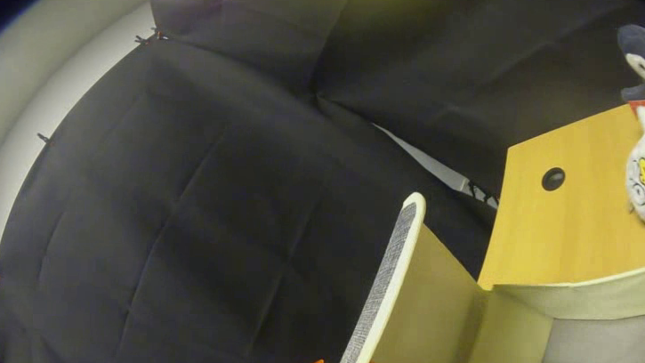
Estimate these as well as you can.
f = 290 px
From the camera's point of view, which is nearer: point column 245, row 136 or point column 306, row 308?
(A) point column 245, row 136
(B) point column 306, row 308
B
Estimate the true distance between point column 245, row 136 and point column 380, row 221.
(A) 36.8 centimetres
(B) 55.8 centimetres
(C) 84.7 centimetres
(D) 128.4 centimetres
B
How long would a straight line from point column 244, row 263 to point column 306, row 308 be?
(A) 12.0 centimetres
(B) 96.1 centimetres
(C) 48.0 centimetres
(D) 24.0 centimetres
D
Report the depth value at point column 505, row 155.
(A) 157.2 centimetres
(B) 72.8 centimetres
B
